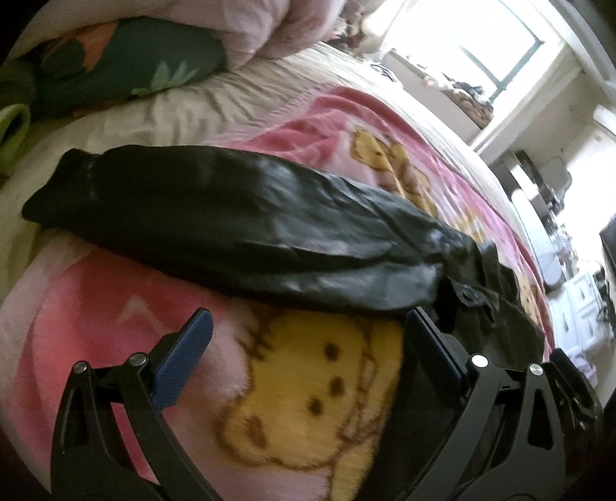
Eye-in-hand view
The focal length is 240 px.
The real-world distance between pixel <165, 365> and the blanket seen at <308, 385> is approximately 10 centimeters.
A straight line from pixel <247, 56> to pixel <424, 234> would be 47 centimeters long.
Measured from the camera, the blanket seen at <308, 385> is 14 centimeters away.
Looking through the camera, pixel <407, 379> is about 17 centimeters away.
